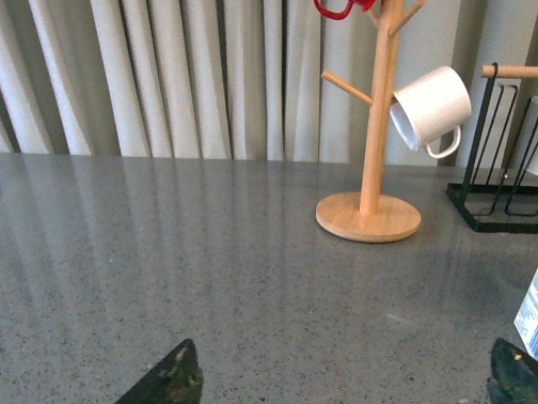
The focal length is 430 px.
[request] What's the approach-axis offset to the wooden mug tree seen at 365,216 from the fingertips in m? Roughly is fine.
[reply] 0.39
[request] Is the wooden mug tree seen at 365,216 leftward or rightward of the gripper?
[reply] right
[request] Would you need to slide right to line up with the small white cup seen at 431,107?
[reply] Yes
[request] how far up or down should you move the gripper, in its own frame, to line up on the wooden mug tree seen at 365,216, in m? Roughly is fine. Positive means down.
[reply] 0.15
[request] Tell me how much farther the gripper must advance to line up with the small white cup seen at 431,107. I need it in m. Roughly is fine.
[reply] 0.38
